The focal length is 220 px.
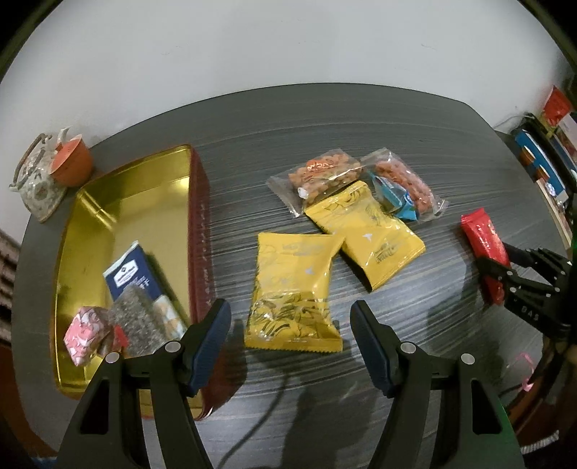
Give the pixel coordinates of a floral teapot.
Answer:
(36,184)

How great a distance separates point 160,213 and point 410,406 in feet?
0.828

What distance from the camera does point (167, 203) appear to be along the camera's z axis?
0.704 ft

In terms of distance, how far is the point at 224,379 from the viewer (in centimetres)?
14.0

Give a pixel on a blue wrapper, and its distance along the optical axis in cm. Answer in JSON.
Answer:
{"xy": [393, 197], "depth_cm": 16.5}

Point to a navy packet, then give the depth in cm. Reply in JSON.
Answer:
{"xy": [132, 271], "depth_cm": 16.3}

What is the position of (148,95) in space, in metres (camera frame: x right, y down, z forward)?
(-0.256, -0.272, 0.277)

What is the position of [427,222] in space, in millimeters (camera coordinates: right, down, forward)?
(150, -24, 205)

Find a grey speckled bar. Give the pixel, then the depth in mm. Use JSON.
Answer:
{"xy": [139, 321], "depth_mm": 118}

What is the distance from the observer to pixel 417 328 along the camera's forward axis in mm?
159

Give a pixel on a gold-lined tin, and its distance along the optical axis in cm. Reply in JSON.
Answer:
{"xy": [155, 188], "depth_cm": 22.5}

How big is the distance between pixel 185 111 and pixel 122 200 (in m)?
0.203

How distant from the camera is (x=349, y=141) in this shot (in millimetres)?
259

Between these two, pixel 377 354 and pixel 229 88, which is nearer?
pixel 377 354

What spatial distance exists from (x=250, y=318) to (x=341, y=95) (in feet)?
1.248

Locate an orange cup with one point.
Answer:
(72, 162)

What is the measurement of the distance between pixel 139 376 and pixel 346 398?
14.6 centimetres

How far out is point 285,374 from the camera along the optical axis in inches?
5.79

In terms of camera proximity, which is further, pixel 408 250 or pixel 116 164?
pixel 116 164

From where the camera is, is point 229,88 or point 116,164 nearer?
point 116,164

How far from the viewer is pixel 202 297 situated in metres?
0.141

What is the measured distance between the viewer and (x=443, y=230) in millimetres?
201

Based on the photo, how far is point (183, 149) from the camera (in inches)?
7.54
